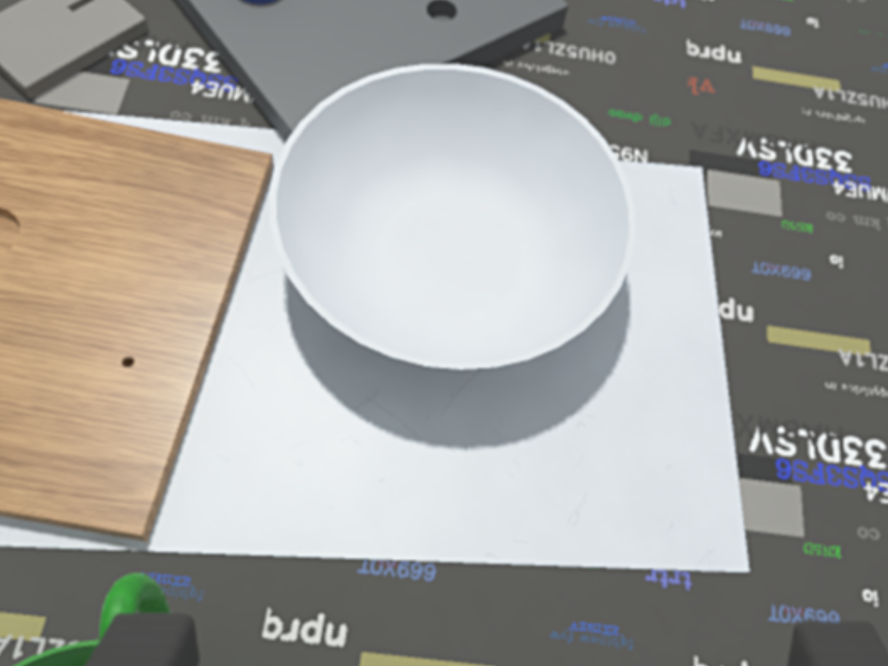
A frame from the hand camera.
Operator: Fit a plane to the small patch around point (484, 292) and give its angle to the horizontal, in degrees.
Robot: approximately 0°
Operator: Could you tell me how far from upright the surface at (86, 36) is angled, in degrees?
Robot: approximately 90°
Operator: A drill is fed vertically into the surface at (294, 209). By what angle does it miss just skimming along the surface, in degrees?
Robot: approximately 32°
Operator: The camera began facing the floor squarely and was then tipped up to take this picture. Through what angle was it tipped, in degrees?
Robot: approximately 28°
